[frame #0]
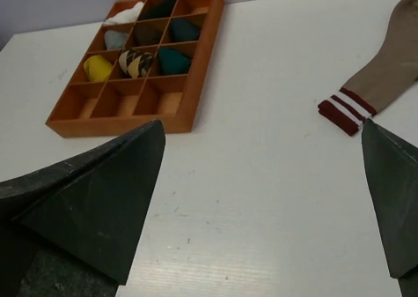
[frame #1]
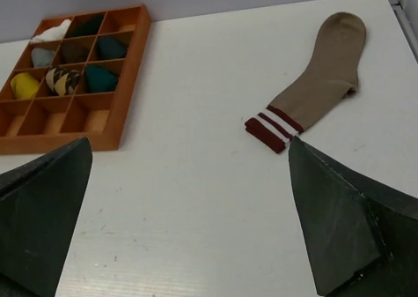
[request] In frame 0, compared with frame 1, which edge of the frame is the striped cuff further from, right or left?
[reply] left
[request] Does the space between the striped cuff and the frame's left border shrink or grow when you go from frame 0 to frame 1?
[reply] shrink
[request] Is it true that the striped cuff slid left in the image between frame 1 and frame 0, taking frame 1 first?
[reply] no
